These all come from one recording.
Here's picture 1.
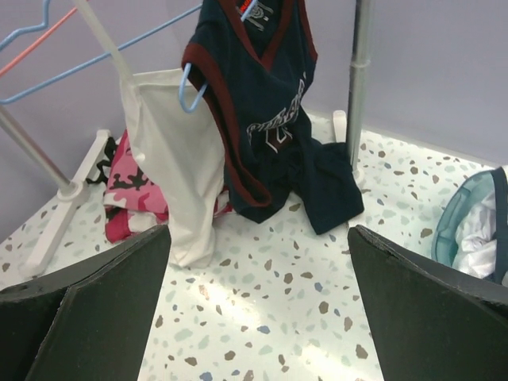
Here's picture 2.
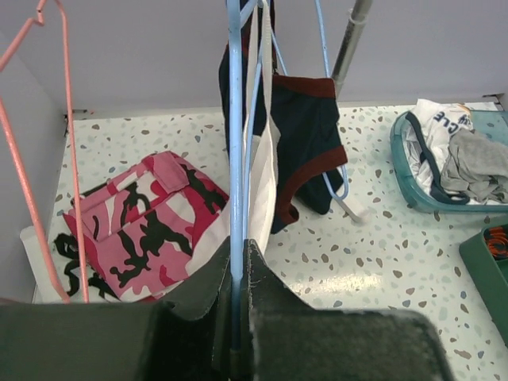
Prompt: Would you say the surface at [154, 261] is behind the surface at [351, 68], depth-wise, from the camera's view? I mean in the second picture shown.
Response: nope

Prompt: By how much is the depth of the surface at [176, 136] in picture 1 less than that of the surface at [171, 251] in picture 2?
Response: 16.0 centimetres

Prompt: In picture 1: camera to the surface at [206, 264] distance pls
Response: around 53.8 centimetres

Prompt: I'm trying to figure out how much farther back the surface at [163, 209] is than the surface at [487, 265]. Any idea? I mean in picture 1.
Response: around 14.2 centimetres

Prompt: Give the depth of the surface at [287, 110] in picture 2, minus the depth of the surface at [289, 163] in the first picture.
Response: -20.0 centimetres

